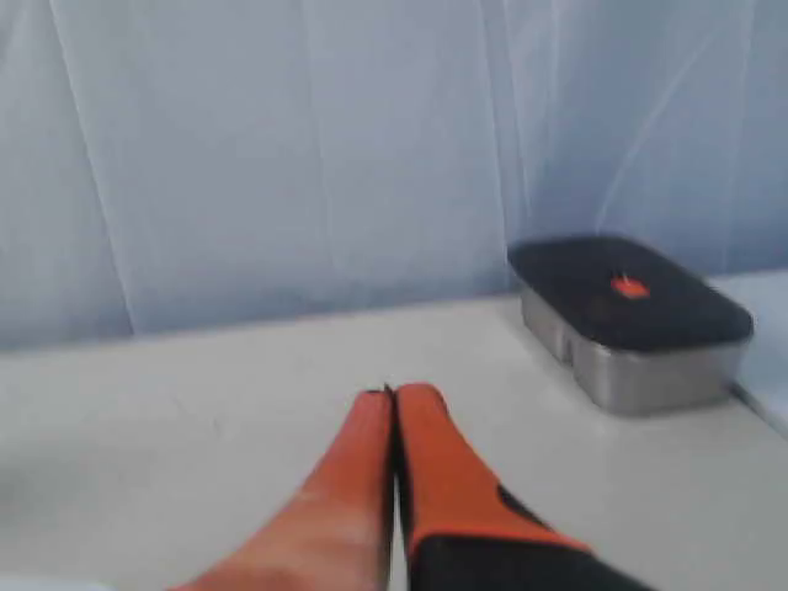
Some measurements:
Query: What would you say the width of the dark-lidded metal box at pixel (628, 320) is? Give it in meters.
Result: 0.252 meters
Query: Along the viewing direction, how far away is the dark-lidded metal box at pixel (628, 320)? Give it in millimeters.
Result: 510 millimeters
